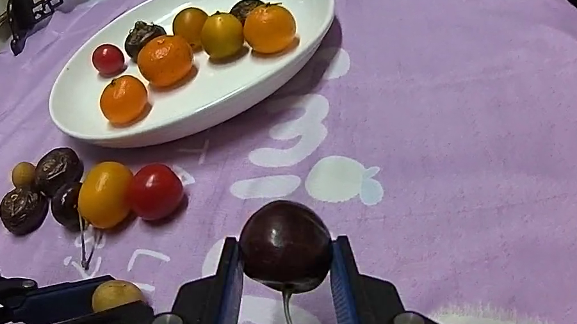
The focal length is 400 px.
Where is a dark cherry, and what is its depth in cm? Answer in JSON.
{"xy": [285, 241], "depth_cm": 10.8}
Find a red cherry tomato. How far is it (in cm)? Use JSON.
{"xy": [157, 189], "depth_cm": 20.3}
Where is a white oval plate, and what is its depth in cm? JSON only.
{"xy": [314, 4], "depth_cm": 31.5}
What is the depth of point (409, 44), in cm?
27.5
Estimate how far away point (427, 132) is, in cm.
21.1
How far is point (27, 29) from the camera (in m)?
0.609
